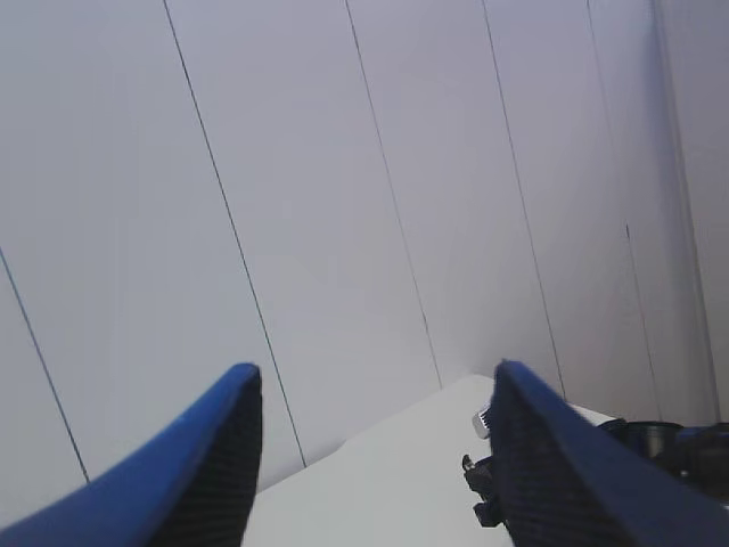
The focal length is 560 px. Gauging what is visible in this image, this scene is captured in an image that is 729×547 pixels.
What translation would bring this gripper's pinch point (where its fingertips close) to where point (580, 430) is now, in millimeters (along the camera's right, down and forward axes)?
(31, -4, -32)

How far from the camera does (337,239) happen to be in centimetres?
125.5

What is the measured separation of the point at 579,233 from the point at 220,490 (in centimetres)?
166.8

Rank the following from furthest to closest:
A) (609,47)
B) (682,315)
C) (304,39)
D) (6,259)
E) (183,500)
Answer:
(682,315), (609,47), (304,39), (6,259), (183,500)

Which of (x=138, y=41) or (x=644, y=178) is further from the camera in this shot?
(x=644, y=178)

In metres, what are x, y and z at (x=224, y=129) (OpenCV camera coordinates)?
(-0.279, -0.248, 1.115)

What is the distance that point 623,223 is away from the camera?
1721 millimetres

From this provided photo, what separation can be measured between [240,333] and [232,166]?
1.119 ft

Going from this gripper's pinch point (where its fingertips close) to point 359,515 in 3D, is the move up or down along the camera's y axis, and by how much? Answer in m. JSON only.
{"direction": "down", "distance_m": 0.437}

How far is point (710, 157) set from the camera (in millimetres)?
1727

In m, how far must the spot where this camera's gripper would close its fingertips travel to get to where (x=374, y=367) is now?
1.228

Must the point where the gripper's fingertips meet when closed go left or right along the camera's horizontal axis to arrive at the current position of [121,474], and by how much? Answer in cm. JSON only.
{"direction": "left", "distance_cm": 3.7}

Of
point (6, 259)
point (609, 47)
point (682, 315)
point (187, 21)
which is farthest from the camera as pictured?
point (682, 315)

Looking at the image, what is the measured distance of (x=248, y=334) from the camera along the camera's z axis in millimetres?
1171

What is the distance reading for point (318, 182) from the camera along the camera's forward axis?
48.10 inches

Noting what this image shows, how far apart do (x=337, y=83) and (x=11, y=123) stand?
0.618 meters

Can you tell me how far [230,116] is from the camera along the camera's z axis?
111.8cm

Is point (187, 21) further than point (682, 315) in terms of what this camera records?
No

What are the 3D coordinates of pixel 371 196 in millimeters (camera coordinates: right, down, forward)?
(14, -133, 1288)

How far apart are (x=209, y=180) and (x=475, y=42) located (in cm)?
75.1

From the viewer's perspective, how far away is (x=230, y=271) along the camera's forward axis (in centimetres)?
114.3

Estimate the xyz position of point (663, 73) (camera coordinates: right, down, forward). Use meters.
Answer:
(0.921, -0.559, 1.753)

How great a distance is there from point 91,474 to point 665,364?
5.626 ft

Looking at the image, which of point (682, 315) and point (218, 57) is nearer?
point (218, 57)

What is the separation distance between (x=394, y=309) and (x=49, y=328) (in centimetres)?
71.5

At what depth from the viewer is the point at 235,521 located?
101 millimetres

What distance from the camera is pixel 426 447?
1.179 metres
